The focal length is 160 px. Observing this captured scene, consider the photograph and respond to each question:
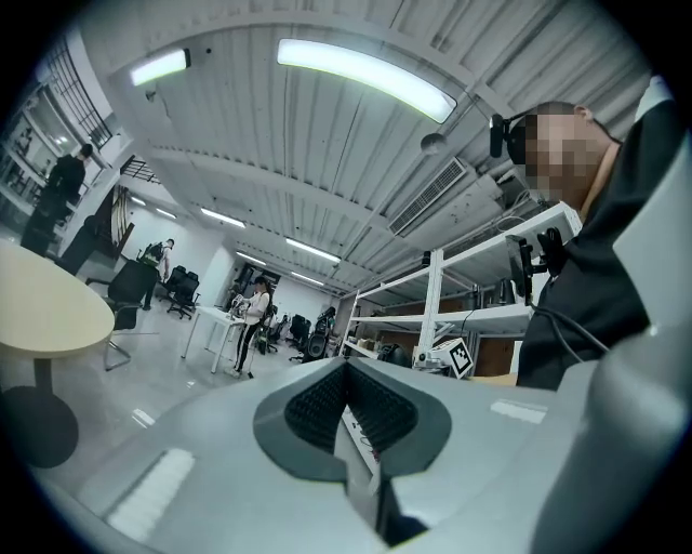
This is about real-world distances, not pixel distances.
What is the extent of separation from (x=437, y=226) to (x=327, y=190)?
5.300 ft

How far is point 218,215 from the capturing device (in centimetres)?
297.9

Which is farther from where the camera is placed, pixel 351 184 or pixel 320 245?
pixel 320 245

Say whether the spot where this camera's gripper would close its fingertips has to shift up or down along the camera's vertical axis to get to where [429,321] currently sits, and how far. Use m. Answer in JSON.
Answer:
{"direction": "down", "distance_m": 0.291}

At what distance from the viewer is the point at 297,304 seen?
5.298 metres

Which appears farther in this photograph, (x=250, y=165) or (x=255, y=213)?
(x=255, y=213)

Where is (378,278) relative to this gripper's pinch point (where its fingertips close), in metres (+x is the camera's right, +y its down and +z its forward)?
(0.846, 0.013, 4.074)

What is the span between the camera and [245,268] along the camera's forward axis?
5.602 m

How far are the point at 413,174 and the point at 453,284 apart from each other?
129.1 cm

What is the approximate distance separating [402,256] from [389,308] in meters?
1.122

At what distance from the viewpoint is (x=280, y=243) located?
4.527 metres

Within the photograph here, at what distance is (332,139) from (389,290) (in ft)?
6.530

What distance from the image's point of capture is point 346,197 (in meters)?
2.285

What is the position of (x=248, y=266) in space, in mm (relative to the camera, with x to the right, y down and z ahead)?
(-3717, -356, 5636)

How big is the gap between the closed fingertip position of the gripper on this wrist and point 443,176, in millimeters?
1798

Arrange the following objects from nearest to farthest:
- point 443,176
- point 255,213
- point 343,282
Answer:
point 443,176, point 255,213, point 343,282

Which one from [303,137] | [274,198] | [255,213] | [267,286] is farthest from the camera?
[255,213]

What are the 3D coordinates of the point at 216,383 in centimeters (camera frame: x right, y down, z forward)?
(-165.4, 137.8, 152.7)

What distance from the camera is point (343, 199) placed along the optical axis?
2.288 meters

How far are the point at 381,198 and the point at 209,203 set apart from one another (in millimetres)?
4491

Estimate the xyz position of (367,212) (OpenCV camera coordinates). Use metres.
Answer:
(0.315, -0.958, 2.350)

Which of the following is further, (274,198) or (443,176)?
(274,198)

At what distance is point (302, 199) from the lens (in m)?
2.593

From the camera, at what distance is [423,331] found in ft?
3.746

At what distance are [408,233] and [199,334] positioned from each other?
455.0 cm

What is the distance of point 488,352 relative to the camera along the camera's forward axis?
1076 mm

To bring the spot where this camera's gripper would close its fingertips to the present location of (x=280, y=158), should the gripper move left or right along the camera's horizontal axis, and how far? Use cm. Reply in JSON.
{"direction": "left", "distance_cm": 90.8}
